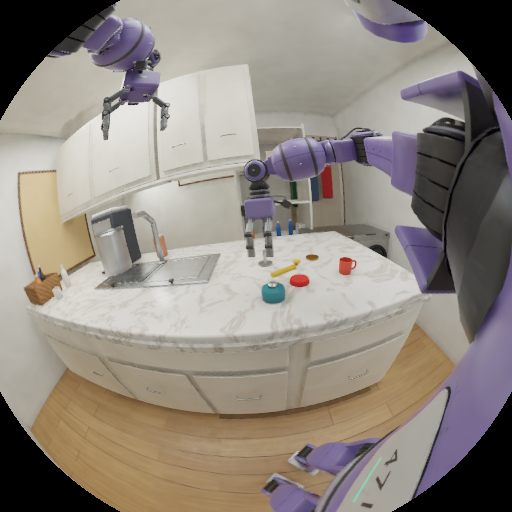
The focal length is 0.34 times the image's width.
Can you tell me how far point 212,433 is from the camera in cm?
71.9

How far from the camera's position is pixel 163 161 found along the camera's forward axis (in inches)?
42.63

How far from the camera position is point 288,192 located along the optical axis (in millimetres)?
2726

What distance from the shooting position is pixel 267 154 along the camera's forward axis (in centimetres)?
209.2

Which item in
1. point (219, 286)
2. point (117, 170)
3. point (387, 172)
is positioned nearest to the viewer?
point (387, 172)

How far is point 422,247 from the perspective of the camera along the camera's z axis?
131mm

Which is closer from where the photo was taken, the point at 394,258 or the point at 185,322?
the point at 185,322

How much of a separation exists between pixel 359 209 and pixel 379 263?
1.931 m

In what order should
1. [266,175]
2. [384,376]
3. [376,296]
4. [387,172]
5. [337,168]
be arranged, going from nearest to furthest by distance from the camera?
1. [387,172]
2. [266,175]
3. [376,296]
4. [384,376]
5. [337,168]

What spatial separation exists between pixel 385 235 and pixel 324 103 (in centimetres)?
221.4

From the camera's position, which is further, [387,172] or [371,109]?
[371,109]

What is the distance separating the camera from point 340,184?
2.727 metres

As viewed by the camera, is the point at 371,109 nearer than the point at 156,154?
No

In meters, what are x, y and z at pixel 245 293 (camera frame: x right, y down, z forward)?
(-0.047, 0.169, 0.771)

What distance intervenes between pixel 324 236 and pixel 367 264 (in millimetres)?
683

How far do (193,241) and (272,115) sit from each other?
2633 millimetres

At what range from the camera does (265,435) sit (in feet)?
2.318

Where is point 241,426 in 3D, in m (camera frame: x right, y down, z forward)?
(-0.099, 1.165, 0.783)

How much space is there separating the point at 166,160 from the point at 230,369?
142.2 cm

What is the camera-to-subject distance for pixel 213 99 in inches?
36.70

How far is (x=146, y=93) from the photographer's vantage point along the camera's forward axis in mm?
219

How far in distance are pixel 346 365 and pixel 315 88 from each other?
2.907 meters

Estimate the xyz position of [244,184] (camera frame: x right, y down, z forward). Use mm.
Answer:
(-186, -1155, 2655)
